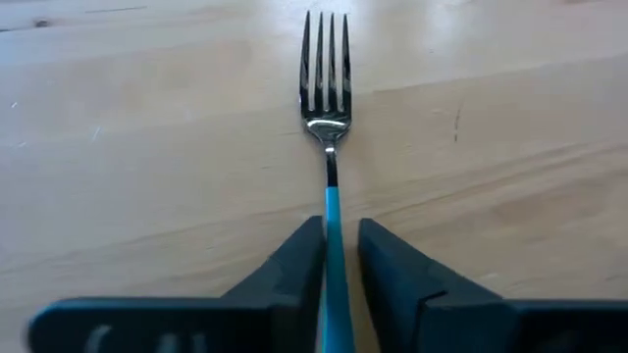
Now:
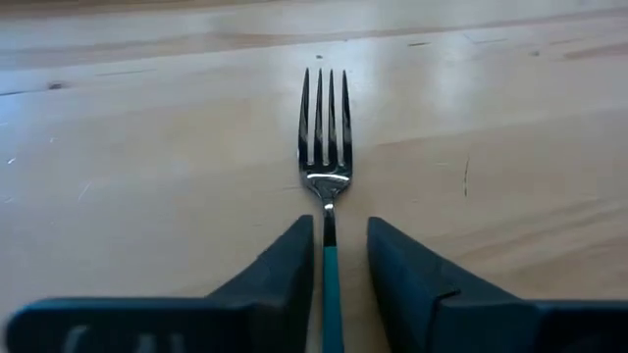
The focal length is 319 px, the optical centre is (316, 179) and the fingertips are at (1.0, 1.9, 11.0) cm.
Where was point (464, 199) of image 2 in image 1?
[454, 144]
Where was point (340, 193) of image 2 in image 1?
[340, 138]
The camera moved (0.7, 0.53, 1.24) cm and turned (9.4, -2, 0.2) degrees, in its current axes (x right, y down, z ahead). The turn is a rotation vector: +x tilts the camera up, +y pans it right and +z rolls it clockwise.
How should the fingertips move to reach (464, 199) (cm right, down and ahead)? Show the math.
Match in image 1: (454, 144)
Lens distortion: too large to triangulate
Depth ≈ 12.9 cm
Right of the camera = (x − centre x) × depth ÷ focal length = (464 − 316) × 12.9 ÷ 319 = 6.0 cm
Down from the camera = (y − centre y) × depth ÷ focal length = (199 − 179) × 12.9 ÷ 319 = 0.8 cm
Offset = (right, down, depth) − fingertips = (6.0, 0.8, 12.9) − (1.0, 1.9, 11.0) = (5.0, -1.1, 1.9) cm
Between the fingers? no
